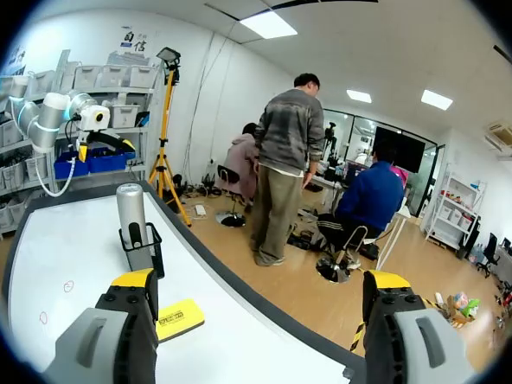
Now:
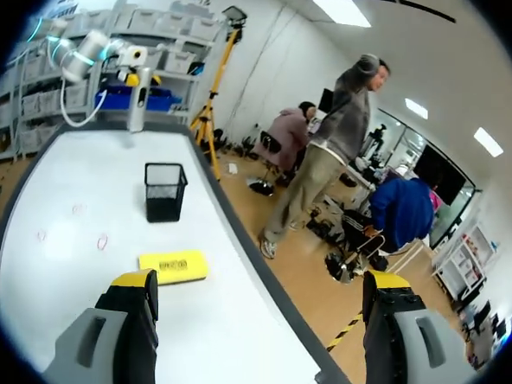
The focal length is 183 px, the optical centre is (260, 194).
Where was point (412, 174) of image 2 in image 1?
[371, 159]
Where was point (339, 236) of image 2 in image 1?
[321, 241]
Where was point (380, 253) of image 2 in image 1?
[367, 242]
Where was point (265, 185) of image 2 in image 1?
[235, 217]
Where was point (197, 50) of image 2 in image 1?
[140, 100]
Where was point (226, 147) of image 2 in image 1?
[188, 191]
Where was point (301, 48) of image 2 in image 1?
[236, 74]
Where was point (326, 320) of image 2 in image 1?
[338, 322]
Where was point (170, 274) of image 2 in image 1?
[170, 327]
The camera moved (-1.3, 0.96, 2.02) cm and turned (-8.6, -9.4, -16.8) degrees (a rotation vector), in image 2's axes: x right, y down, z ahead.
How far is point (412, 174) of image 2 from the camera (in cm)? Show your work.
In image 1: (371, 159)
Lens distortion: too large to triangulate
Depth by eye ≈ 195.8 cm
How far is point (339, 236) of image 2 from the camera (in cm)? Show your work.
In image 1: (321, 241)
Lens distortion: too large to triangulate
Depth by eye ≈ 185.4 cm
